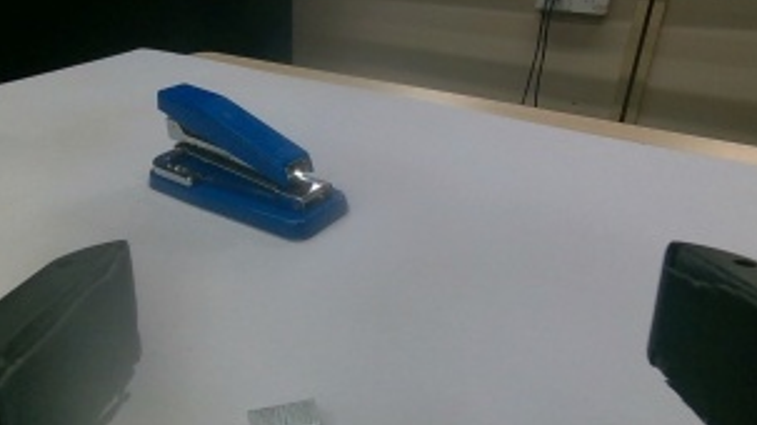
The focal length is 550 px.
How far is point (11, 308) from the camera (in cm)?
6.9
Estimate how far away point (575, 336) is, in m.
0.226
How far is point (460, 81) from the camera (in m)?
1.583
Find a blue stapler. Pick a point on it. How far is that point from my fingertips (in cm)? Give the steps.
Where the fingertips would meet: pixel (384, 256), depth ≈ 11.2 cm
Blue stapler: pixel (233, 168), depth ≈ 32.3 cm
Forward = object depth - fingertip depth = 32.3 - 11.2 = 21.1 cm
Right of the fingertips ≈ -7.3 cm
Down from the fingertips ≈ -3.9 cm
Total distance = √(forward² + right² + down²) = √(21.1² + (-7.3)² + (-3.9)²) = 22.7 cm
